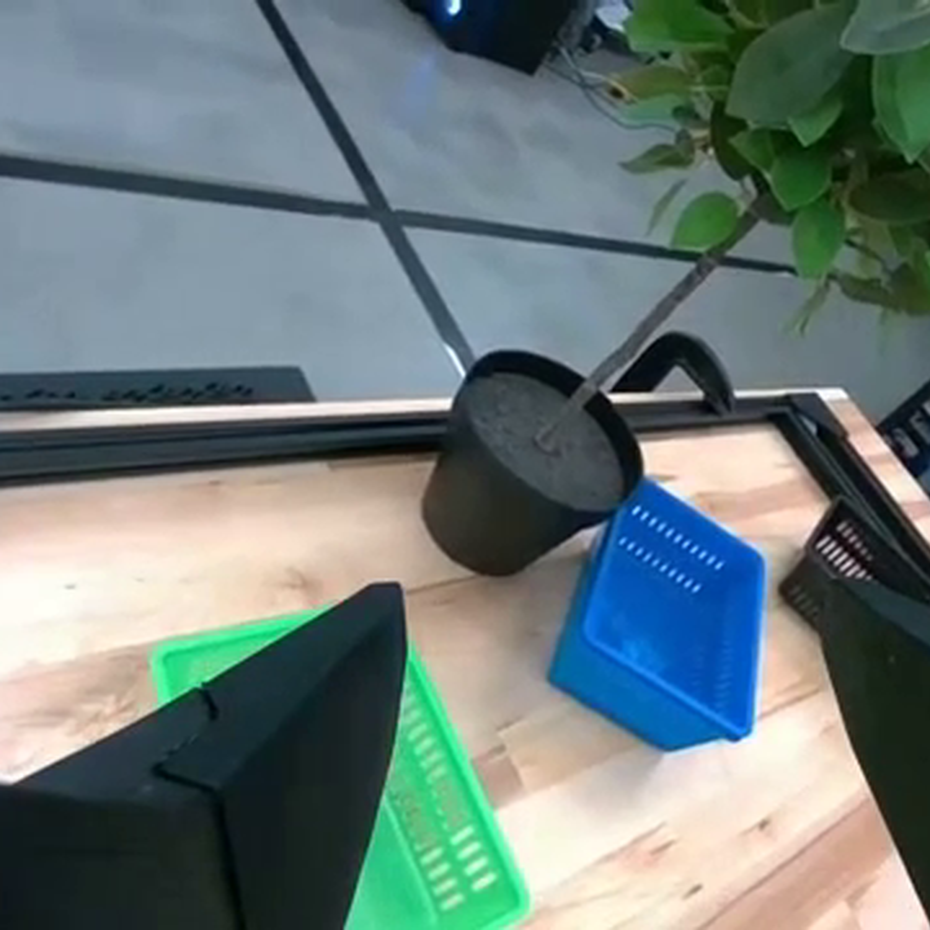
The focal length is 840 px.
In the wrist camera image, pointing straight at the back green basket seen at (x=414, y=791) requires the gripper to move down.
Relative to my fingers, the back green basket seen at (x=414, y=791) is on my left.
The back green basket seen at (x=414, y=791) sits 38.8 centimeters from the camera.
